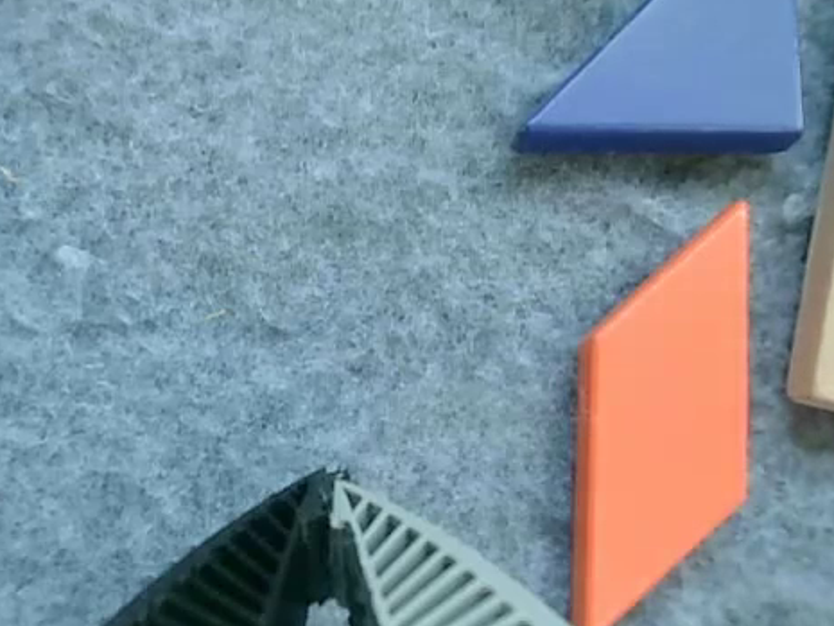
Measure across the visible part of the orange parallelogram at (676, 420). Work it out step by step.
True span ≈ 2.6 cm
Opposite edges: (578, 420), (748, 420)
Apparent span = 748 - 578 = 170 px
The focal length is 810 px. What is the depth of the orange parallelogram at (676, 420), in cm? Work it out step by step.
Depth = focal length · true span / apparent span = 810 · 2.6 / 170 = 12.4 cm
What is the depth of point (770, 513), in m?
0.134
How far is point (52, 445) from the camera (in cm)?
13.4
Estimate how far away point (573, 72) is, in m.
0.141
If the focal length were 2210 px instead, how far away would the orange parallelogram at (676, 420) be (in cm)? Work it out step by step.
Depth = focal length · true span / apparent span = 2210 · 2.6 / 170 = 33.8 cm
